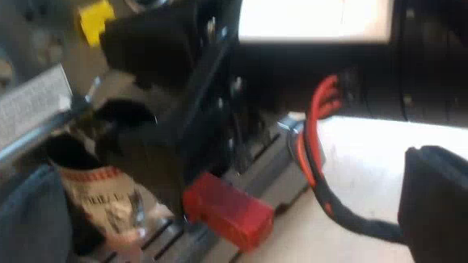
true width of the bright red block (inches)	1.0
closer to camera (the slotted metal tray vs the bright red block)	bright red block
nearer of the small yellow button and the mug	small yellow button
